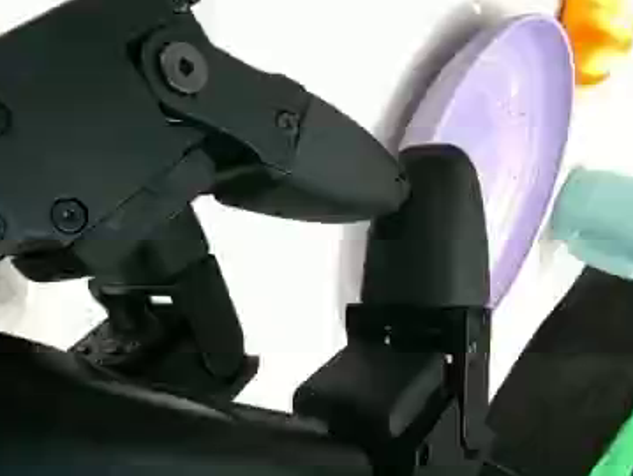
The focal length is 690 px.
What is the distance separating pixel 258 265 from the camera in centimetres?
27.1

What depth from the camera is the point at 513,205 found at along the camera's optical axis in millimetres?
445

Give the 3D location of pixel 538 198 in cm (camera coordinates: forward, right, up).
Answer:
(44.6, 14.6, 2.6)

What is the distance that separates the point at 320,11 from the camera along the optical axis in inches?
9.88

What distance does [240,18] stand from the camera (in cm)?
22.3

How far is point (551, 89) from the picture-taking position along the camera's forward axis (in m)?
0.406

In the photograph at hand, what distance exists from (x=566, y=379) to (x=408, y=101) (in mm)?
751

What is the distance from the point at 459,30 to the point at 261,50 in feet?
0.447

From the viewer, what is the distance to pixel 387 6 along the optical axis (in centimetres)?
28.2

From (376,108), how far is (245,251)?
8.9cm

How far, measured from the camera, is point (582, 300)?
1010mm

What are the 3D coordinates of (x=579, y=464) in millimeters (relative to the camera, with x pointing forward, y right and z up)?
(877, 353, -305)

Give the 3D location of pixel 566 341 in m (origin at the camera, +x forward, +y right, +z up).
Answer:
(0.980, 0.368, -0.152)

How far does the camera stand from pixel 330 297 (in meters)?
0.320

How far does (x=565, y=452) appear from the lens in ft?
2.925

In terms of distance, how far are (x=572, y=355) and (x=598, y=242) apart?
494 millimetres

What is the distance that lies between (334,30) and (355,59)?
2.0 cm
